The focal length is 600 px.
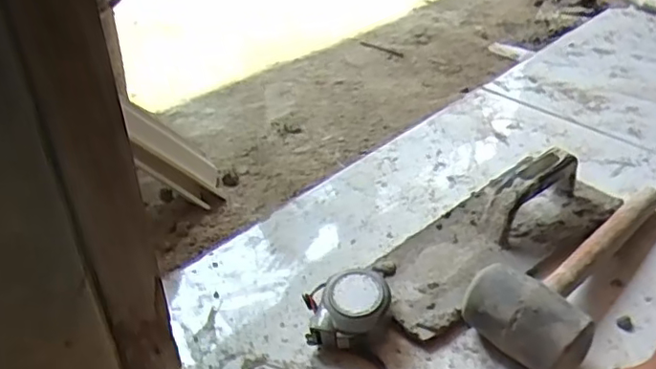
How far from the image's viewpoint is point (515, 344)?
0.470m

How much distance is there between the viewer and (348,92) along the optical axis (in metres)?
1.051

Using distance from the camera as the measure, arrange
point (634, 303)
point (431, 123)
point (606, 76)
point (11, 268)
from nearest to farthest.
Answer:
point (11, 268) → point (634, 303) → point (431, 123) → point (606, 76)

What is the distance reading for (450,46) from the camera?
118.7 centimetres

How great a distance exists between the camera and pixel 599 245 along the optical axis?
0.556m

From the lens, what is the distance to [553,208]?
64.3 cm

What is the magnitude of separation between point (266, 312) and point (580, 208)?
13.53 inches

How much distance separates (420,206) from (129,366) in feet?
1.173

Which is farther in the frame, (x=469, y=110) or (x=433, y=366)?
(x=469, y=110)

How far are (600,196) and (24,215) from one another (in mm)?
561

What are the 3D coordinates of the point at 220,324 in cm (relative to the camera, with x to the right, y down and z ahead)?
(-9.4, 12.2, 52.5)

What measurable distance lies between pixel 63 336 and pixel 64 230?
0.073 m

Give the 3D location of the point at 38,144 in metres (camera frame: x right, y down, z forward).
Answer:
(-0.142, -0.019, 0.296)

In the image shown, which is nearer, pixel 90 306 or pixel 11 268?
pixel 11 268

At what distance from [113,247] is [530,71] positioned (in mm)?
762

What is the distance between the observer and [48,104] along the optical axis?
29.2 centimetres

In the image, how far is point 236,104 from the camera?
1012 millimetres

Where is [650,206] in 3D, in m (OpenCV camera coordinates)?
(0.334, 0.023, 0.625)

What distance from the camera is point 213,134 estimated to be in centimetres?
92.7

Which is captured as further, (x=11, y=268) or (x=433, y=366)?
(x=433, y=366)

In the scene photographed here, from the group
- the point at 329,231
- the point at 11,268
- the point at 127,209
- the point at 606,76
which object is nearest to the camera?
the point at 11,268

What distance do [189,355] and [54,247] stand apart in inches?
7.87

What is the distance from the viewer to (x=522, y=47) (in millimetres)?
1190
